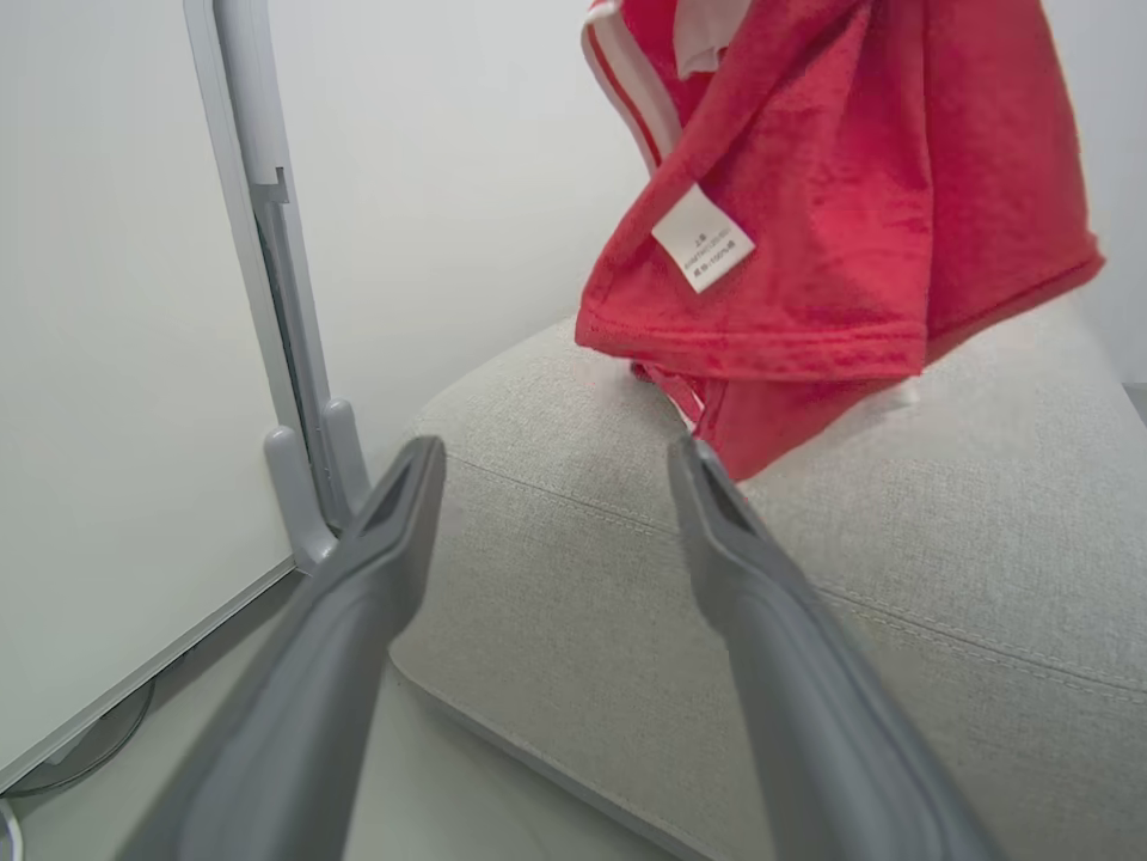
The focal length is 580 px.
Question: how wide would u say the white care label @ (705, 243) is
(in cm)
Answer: 2.9 centimeters

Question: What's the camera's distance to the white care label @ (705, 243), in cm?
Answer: 20.1 centimeters

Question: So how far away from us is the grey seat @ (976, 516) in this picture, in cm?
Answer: 31.5 centimeters

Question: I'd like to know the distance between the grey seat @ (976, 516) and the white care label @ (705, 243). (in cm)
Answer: 23.8 centimeters

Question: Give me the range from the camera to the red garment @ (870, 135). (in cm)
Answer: 18.0 centimeters

